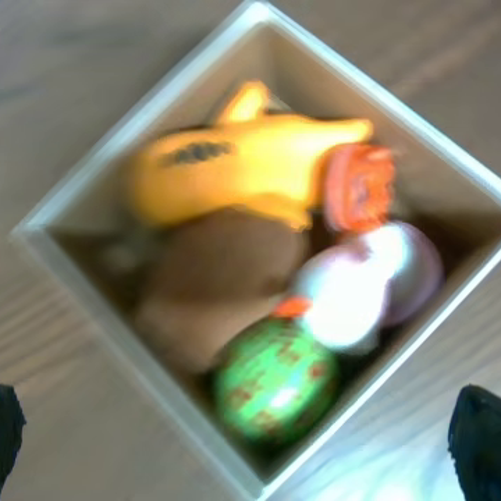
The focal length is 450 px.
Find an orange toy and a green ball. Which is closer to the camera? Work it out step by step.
Orange toy: pixel (356, 188), depth ≈ 26.0 cm
Green ball: pixel (276, 379), depth ≈ 22.9 cm
Compare the depths: 22.9 < 26.0
Closer to the camera: green ball
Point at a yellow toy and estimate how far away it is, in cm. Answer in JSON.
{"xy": [224, 166], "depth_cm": 26.3}
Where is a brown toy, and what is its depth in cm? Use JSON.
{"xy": [217, 279], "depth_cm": 24.8}
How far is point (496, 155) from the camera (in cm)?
31.4
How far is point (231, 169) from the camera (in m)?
0.264
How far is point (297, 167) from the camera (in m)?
0.271
